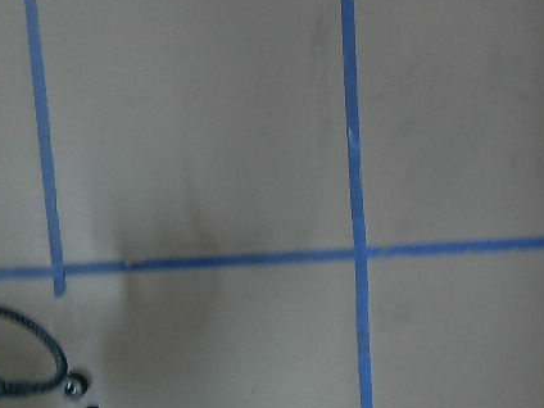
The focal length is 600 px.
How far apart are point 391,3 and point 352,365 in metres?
0.282

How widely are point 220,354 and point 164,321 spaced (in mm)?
51

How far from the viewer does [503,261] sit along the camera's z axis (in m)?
0.456

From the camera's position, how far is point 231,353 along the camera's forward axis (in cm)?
46.7

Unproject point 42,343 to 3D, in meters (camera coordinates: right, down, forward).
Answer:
(-0.180, 0.110, 0.481)

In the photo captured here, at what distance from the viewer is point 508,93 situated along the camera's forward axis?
465 millimetres

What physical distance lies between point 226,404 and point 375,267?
0.158m

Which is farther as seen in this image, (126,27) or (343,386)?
(126,27)

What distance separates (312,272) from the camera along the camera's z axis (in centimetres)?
46.9

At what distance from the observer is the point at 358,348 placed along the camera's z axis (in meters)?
0.458

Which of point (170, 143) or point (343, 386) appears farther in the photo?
point (170, 143)

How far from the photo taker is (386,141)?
18.76 inches

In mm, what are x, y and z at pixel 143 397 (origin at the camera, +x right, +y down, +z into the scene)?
(-101, 151, 469)

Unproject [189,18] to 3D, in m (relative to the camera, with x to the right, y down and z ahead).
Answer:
(-0.065, -0.146, 0.482)

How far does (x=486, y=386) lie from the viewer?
0.445 metres

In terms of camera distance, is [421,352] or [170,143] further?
[170,143]

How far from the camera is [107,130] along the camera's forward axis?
499mm

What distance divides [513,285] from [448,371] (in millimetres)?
85

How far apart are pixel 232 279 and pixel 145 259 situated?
2.82 inches

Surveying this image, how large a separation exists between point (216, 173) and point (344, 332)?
6.42 inches

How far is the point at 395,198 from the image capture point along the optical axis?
471mm
